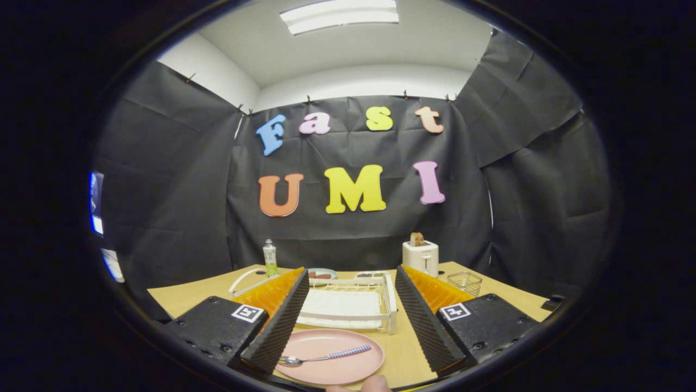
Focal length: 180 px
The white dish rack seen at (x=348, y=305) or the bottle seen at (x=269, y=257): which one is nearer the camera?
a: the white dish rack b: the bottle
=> a: the white dish rack
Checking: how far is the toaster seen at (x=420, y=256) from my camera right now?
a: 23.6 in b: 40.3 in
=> a: 23.6 in
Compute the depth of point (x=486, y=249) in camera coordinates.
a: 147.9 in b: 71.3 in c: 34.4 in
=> c: 34.4 in
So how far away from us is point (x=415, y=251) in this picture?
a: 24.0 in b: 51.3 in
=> a: 24.0 in
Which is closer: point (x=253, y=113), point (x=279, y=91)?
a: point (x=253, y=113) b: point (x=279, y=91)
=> a: point (x=253, y=113)
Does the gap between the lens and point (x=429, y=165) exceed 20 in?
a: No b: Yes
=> b: Yes
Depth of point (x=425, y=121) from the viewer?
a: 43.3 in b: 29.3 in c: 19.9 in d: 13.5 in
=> a: 43.3 in
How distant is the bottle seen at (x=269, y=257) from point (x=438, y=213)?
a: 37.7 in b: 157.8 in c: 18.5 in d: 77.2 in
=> a: 37.7 in
